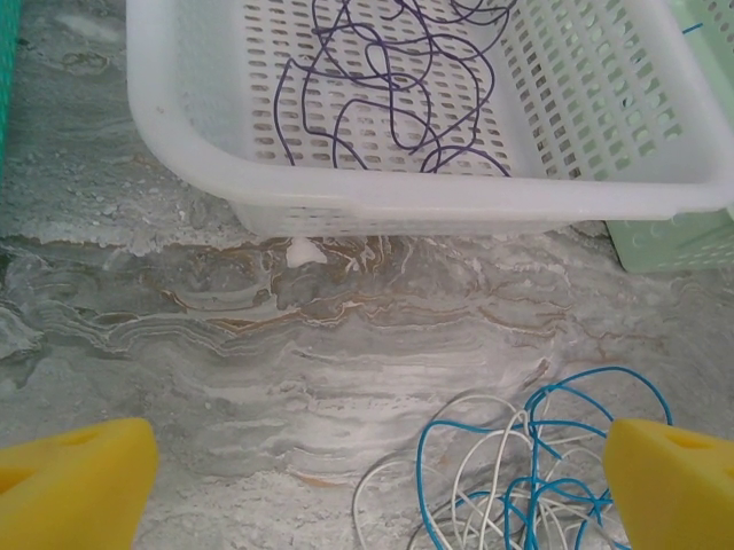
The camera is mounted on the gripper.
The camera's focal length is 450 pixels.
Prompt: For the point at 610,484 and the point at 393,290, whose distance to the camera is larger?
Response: point at 393,290

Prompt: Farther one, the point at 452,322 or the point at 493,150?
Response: point at 493,150

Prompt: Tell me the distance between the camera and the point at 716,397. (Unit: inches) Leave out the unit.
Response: 11.5

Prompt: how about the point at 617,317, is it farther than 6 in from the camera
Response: yes

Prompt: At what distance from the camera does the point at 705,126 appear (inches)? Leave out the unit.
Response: 8.6

